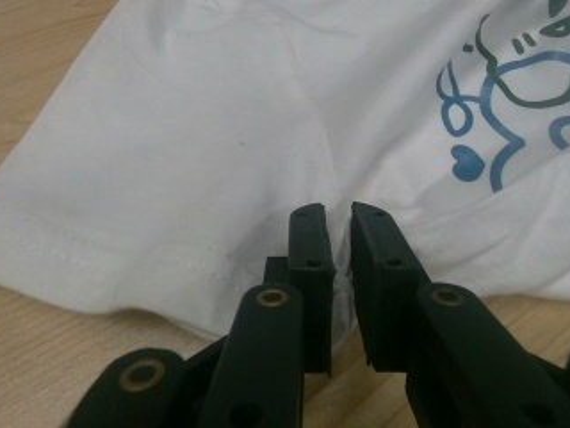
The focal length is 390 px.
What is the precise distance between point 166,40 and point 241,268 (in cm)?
9.8

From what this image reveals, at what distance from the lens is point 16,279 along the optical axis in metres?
0.101

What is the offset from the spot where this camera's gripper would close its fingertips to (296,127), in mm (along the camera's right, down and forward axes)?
(-10, -34, 5)

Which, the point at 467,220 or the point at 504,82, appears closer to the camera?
the point at 467,220

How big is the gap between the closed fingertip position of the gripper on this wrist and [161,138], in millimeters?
59

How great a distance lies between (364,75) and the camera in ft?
0.430

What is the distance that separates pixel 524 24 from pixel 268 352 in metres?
0.167

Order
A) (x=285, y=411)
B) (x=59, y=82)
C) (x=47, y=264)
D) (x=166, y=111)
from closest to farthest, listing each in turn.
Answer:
(x=285, y=411), (x=47, y=264), (x=166, y=111), (x=59, y=82)

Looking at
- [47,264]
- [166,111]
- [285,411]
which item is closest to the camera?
[285,411]

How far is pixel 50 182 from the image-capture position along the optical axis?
10.5 centimetres

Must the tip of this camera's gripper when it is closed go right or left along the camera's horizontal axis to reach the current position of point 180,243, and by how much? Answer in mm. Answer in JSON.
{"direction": "left", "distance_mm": 40}

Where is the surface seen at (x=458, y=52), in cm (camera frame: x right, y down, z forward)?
(6.3, -5.9, 13.8)

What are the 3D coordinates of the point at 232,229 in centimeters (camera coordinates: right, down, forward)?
(-1.3, 0.4, 9.9)

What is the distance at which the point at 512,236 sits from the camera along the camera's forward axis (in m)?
0.098

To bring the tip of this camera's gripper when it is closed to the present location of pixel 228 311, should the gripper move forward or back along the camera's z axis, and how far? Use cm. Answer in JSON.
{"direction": "back", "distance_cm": 2.1}

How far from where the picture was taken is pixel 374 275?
0.246 ft

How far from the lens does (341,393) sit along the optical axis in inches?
3.97

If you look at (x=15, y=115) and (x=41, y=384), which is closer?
(x=41, y=384)

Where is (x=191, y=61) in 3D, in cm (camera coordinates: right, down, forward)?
(-3.3, -5.4, 13.9)

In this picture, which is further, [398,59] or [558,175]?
[398,59]

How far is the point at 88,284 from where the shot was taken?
95 millimetres

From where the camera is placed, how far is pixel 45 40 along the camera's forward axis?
0.157 m

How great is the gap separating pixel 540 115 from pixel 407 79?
0.149ft

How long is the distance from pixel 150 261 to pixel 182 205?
17 millimetres

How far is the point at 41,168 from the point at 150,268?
0.044 metres

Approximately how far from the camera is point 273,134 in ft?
0.384
